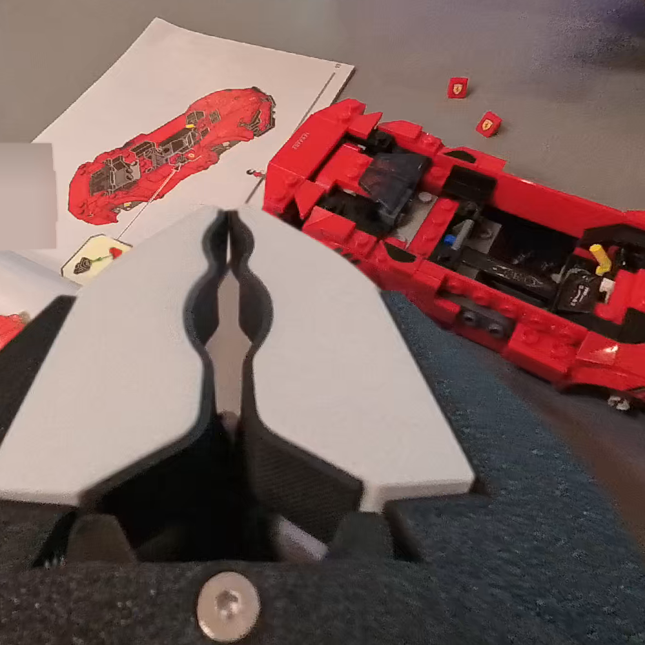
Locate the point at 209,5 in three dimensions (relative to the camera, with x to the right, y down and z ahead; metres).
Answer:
(-0.071, -0.200, 0.293)

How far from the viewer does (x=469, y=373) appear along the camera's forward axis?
8.6 centimetres

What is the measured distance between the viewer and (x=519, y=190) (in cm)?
19.3

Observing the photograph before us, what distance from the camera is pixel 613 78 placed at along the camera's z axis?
26.4 centimetres

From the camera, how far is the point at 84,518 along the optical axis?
61mm

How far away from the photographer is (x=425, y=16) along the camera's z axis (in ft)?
0.951

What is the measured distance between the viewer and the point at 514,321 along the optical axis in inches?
6.74

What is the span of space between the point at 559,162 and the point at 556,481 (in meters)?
0.195

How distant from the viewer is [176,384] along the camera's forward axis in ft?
0.254

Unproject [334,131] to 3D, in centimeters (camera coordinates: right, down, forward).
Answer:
(0.3, -7.4, 19.3)

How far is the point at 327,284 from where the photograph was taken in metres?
0.099

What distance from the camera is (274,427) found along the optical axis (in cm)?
7.4

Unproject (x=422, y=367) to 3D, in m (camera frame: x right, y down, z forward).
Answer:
(0.014, 0.006, 0.086)
